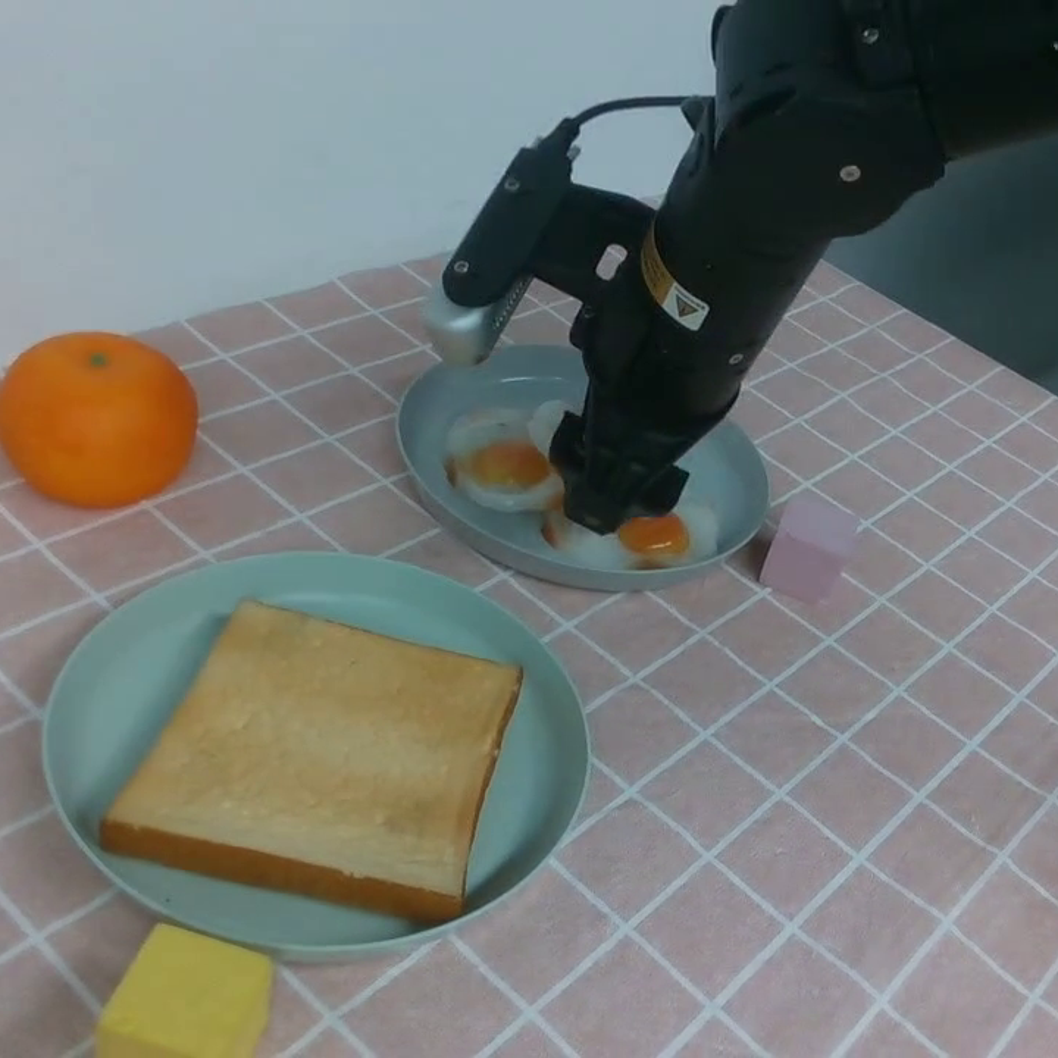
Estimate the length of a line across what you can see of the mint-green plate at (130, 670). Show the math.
Physical span: about 19.2 cm
Edge pixels: (43, 756), (588, 756)
Apparent span = 588 - 43 = 545 px
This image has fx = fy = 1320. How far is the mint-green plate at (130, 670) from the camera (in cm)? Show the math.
Distance from the camera = focal length * physical span / apparent span = 1320 * 19.2 / 545 = 46.5 cm
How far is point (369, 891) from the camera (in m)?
0.440
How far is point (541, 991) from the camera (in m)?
0.453
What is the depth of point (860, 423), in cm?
79.9
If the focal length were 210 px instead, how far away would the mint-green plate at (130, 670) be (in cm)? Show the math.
Distance from the camera = focal length * physical span / apparent span = 210 * 19.2 / 545 = 7.4 cm
